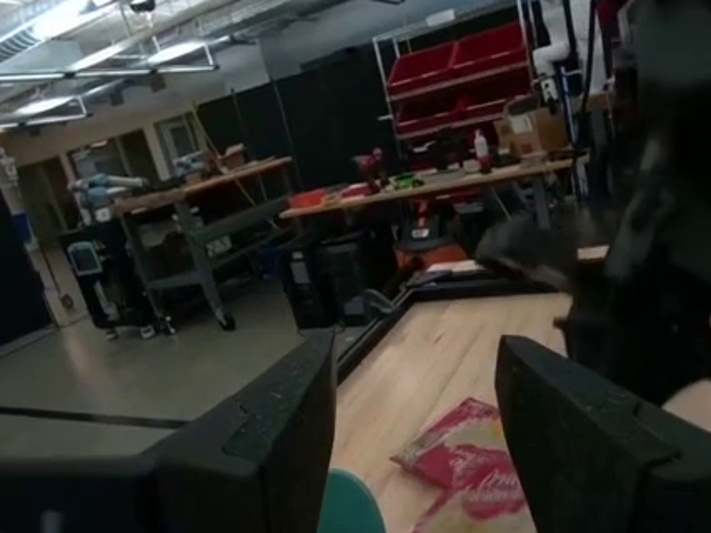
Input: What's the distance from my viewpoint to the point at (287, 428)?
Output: Approx. 6.7 centimetres
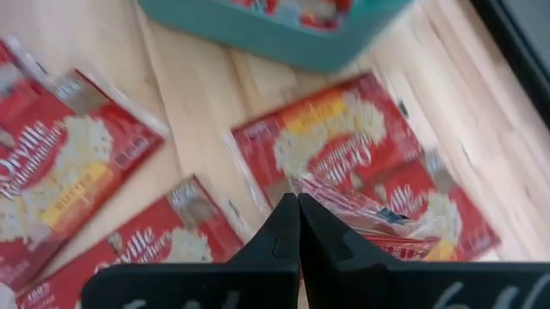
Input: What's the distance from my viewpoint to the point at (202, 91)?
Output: Approx. 27.4 centimetres
